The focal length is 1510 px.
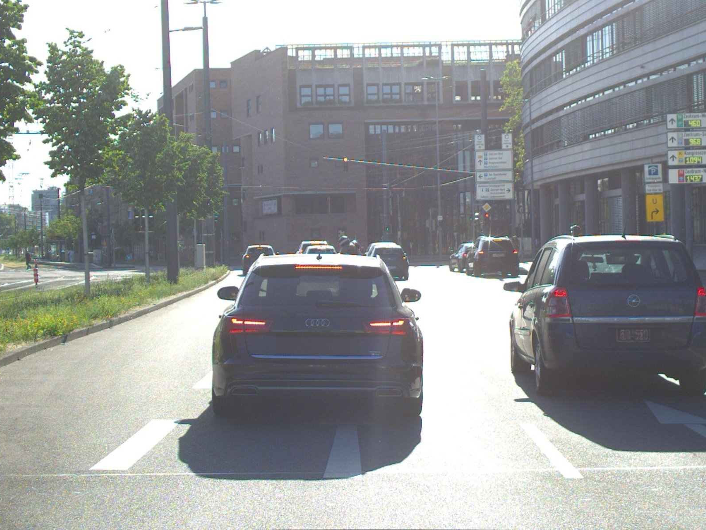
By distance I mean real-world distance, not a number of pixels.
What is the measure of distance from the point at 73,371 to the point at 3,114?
243 inches

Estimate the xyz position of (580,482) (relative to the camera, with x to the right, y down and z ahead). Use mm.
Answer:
(1490, 1412, 9901)

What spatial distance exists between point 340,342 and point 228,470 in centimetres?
199

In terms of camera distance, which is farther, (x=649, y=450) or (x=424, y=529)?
(x=649, y=450)

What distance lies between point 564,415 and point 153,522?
613cm

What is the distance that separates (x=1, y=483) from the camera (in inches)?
381

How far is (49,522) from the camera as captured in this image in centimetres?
841

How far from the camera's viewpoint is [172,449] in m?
11.5

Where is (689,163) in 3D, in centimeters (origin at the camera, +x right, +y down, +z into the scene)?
(1040, -313, 4659)

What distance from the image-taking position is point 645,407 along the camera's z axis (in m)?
14.4

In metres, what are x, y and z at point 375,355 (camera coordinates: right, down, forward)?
(0.18, 0.72, 12.13)

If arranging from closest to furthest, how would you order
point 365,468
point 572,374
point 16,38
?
point 365,468, point 572,374, point 16,38

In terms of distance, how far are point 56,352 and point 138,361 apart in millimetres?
1915

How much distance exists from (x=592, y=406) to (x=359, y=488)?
5.43 meters

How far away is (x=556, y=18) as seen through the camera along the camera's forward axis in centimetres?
7732

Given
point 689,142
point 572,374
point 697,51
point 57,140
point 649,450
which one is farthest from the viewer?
point 697,51

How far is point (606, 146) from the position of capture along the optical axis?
66740 mm

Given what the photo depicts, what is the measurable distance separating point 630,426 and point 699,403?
87.2 inches

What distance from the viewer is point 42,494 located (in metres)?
9.34

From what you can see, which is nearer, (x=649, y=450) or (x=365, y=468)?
(x=365, y=468)

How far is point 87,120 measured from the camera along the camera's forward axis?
33.1 meters

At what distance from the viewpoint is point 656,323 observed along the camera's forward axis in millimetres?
14264

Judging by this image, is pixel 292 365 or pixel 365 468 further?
pixel 292 365
